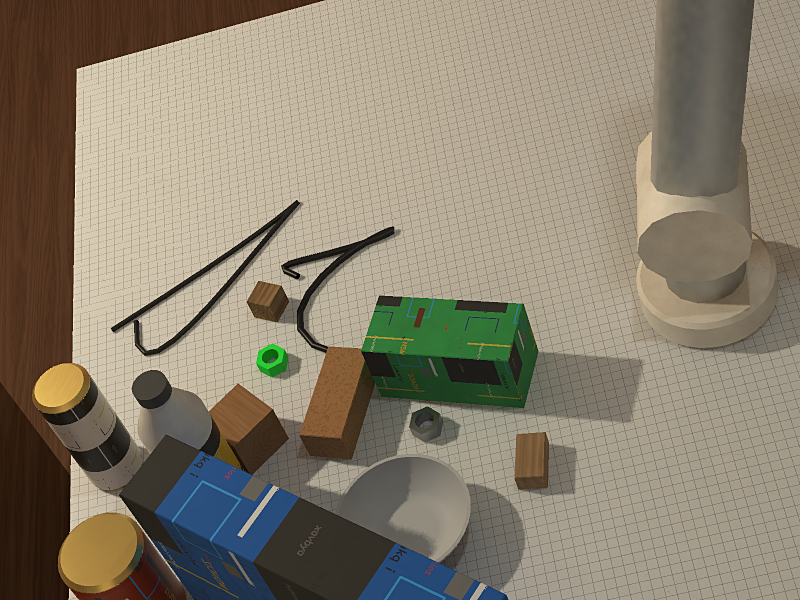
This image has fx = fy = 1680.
**Which would the camera see as farther away: the nut at pixel (427, 431) or the surface at (629, 19)?**
the surface at (629, 19)

**Camera-to-box at pixel (451, 350) range? A rough figure will do.**
roughly 1.4 metres

**Please compare the surface at (251, 402) and the surface at (502, 98) and say which is nearer to the camera.**
the surface at (251, 402)

